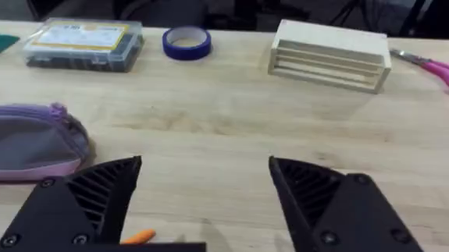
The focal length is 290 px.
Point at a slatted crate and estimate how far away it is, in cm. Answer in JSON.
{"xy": [330, 57], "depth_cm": 48.3}
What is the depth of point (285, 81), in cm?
50.3
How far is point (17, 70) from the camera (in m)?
0.527
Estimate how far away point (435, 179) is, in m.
0.361
